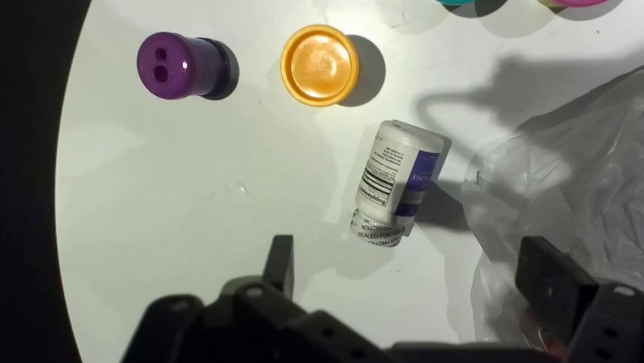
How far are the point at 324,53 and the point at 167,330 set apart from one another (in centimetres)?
21.1

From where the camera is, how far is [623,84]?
0.908 feet

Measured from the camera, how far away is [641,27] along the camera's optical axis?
10.49 inches

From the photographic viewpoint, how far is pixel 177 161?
38.2 cm

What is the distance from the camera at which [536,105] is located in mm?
294

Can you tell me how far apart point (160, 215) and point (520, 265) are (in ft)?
1.102

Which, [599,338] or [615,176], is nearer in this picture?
[599,338]

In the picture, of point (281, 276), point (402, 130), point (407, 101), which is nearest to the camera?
point (281, 276)

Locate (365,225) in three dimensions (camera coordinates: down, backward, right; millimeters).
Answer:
(32, -304, 32)

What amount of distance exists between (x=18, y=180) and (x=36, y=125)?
0.071 m

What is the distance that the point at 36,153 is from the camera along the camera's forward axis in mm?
424

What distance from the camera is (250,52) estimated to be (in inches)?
13.31

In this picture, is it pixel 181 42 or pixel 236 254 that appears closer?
pixel 181 42

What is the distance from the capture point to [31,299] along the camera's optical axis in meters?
0.487

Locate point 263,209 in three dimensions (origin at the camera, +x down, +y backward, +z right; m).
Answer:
(0.025, -0.372, -0.052)

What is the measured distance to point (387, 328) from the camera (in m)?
0.369

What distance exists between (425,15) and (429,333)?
257mm
